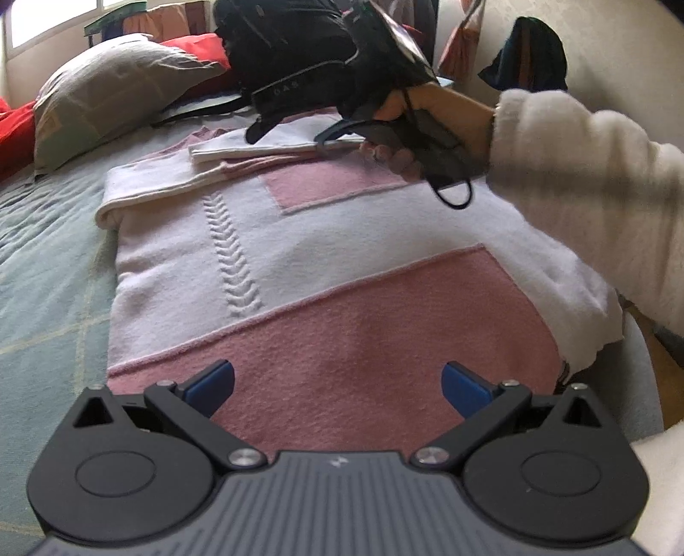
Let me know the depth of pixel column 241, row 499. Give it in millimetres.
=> 47 mm.
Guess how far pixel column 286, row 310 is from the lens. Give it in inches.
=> 7.8 in.
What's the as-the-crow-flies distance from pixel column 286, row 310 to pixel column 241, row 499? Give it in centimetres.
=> 15.4 cm.
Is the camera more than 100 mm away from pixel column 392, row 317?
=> Yes.
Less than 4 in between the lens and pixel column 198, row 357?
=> No.
